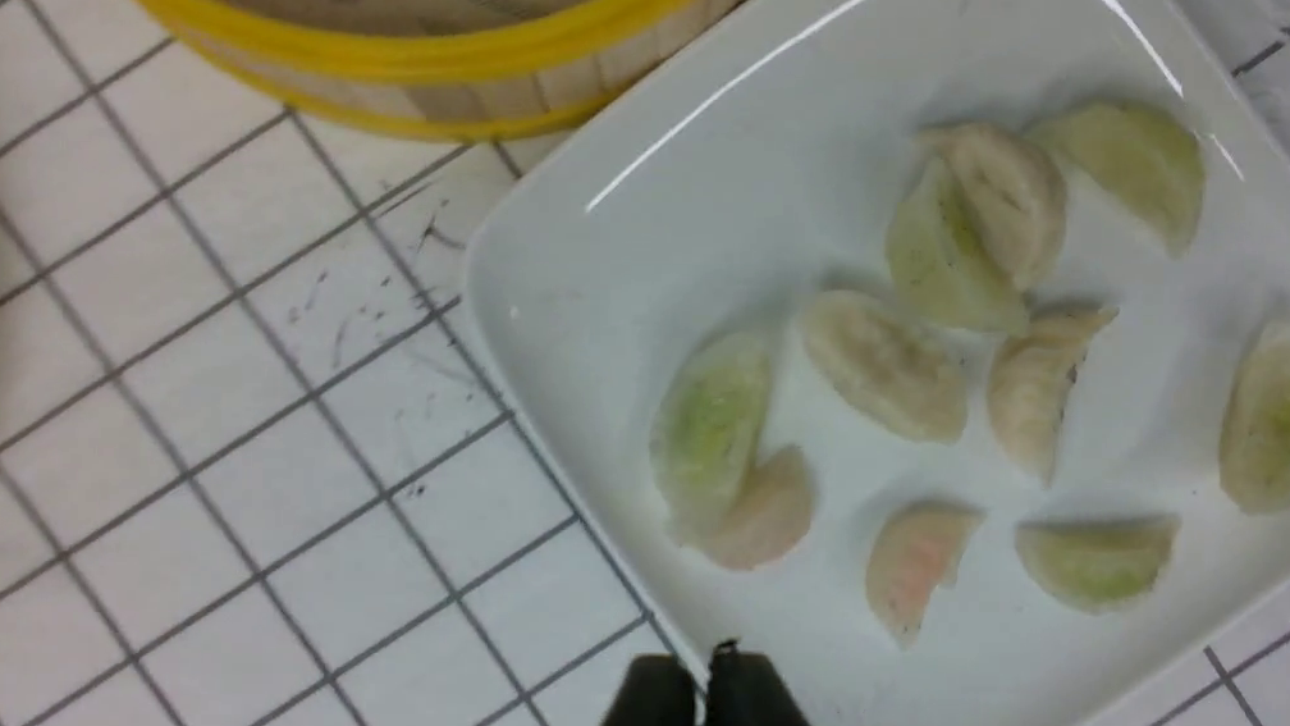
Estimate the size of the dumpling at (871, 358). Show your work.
Real size ≈ 5.8 cm
Edges: (801, 311), (964, 420)
Apparent size = sqrt((964 - 801)^2 + (420 - 311)^2) = 196 px
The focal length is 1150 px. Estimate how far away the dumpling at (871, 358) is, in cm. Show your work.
Depth = focal length * real size / apparent size = 1150 * 5.8 / 196 = 34.0 cm
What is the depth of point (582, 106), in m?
0.349
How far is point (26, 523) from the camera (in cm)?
36.2
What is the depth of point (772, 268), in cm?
36.3
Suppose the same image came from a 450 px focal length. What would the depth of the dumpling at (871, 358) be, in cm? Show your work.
Depth = focal length * real size / apparent size = 450 * 5.8 / 196 = 13.3 cm
